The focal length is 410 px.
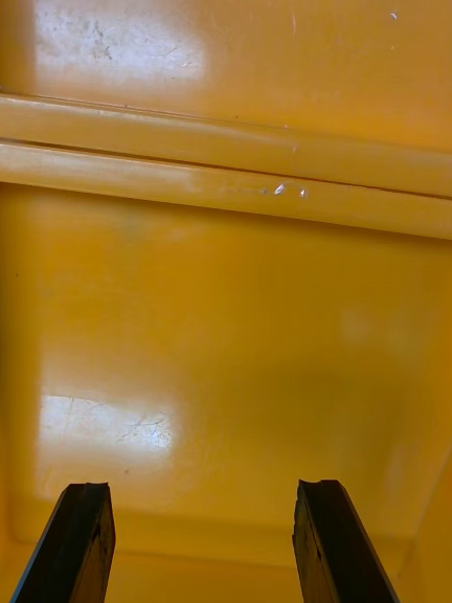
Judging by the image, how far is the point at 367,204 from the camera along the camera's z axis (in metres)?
0.16

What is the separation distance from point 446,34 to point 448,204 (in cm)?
9.9

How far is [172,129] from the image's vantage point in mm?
153

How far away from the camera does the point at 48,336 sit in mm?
250

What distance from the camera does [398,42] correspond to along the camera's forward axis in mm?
201

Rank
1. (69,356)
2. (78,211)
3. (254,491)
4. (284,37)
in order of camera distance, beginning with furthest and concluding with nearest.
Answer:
(254,491)
(69,356)
(78,211)
(284,37)

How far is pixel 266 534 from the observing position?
30.6 centimetres

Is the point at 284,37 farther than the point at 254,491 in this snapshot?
No

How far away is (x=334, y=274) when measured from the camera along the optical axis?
0.24 metres

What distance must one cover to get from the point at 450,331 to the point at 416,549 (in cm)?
17.6

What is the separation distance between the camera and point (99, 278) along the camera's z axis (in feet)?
0.78

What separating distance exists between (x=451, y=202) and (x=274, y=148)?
72 mm

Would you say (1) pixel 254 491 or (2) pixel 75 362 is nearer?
(2) pixel 75 362

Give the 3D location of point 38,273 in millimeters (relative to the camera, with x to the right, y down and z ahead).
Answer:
(-110, -16, 236)

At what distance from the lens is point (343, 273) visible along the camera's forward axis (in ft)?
0.78

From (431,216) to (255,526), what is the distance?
250 millimetres

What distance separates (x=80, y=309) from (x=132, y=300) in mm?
33

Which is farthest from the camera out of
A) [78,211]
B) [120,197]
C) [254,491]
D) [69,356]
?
[254,491]

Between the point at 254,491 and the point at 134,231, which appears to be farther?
the point at 254,491

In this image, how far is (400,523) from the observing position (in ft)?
1.00

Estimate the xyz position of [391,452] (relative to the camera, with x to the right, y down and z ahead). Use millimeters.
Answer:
(112, 102, 282)

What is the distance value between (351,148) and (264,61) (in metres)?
0.08

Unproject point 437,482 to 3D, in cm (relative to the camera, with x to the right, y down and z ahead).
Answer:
(14.7, 12.6, 29.1)
